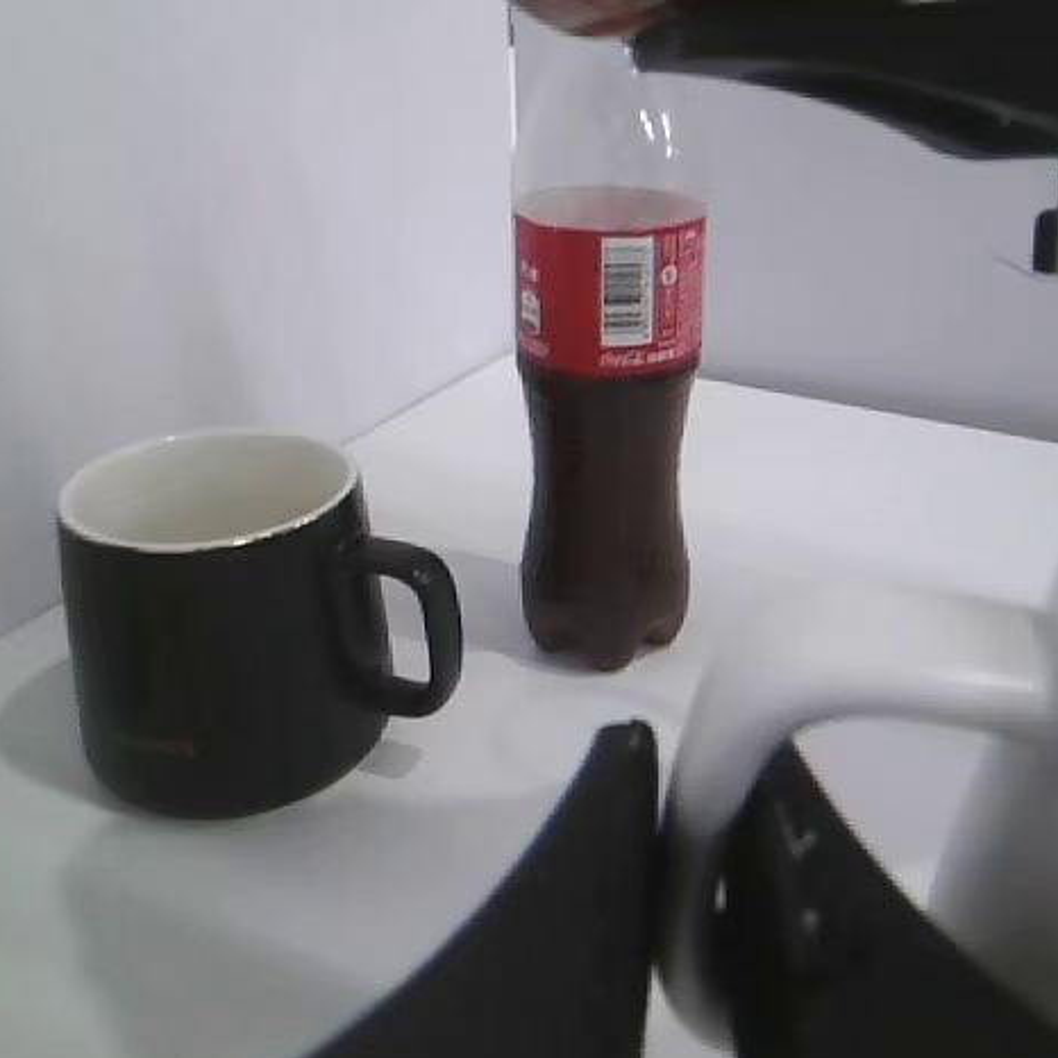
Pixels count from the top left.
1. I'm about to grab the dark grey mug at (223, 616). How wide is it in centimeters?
Something like 10.8 centimeters.
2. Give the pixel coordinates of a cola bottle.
(609, 434)
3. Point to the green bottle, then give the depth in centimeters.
I don't see the green bottle anywhere in the frame.
